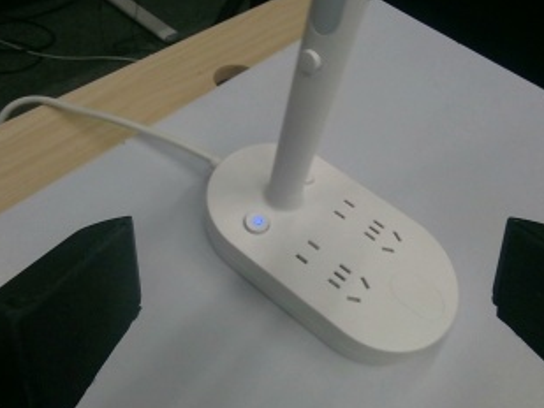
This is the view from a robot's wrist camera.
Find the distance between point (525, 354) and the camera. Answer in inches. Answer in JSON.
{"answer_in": 9.8}
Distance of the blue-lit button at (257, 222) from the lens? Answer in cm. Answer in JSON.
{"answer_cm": 23.9}
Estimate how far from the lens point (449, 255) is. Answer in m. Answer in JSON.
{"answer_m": 0.286}
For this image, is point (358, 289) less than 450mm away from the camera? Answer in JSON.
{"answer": true}
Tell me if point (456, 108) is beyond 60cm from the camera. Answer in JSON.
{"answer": false}
